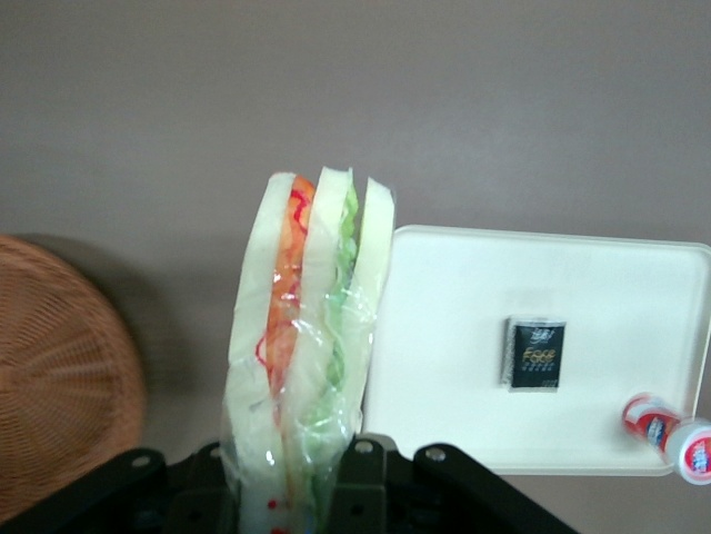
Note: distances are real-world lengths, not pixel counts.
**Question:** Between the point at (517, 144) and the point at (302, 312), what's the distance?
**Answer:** 39.9 centimetres

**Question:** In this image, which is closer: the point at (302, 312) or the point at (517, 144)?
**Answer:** the point at (302, 312)

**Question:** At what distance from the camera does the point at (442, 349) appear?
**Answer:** 46.6 centimetres

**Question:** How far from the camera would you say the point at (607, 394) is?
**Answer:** 49.0 centimetres

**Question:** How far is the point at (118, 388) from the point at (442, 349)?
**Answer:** 33.5 centimetres

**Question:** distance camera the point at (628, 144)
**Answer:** 45.3 centimetres

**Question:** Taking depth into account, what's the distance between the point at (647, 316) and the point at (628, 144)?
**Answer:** 19.1 centimetres

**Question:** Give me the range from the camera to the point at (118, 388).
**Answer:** 42.9 centimetres

